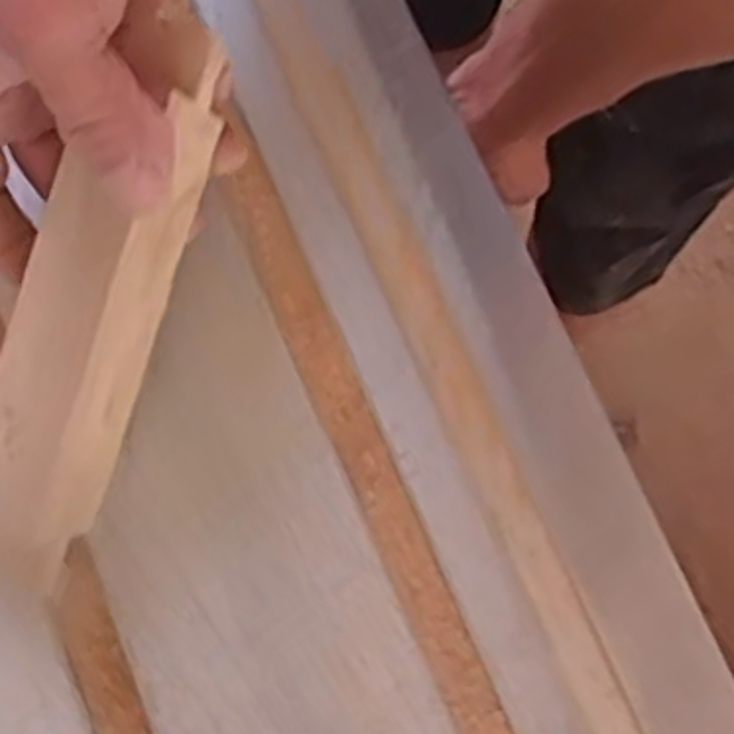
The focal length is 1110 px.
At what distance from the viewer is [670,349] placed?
4.246 ft

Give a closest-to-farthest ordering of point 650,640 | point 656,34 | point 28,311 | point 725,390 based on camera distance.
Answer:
1. point 28,311
2. point 650,640
3. point 656,34
4. point 725,390

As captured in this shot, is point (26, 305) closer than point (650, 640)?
Yes

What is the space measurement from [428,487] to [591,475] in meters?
0.055

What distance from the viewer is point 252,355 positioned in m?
0.372

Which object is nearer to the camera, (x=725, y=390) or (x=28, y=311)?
(x=28, y=311)

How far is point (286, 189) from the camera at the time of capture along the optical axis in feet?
1.256

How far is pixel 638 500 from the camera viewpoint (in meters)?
0.376

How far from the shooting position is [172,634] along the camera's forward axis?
35.2 centimetres

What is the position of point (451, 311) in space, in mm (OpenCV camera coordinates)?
(28, -19, 380)

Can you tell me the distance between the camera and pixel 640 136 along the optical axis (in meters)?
0.738

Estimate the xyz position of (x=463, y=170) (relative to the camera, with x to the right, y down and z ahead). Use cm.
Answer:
(3.3, -6.9, 39.0)

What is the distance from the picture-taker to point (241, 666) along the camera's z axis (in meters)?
0.350

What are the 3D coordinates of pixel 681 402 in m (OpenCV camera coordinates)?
(0.352, 0.038, 1.289)

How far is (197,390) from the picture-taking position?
1.206 feet

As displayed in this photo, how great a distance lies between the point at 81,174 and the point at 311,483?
0.410ft

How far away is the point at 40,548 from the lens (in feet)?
1.079

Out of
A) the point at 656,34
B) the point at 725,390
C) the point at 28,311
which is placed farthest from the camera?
the point at 725,390

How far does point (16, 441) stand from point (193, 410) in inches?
2.57

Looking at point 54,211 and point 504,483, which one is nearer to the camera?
point 54,211

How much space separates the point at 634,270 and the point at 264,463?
22.68 inches

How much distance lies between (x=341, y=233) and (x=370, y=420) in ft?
0.215

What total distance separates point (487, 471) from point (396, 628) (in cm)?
5.9
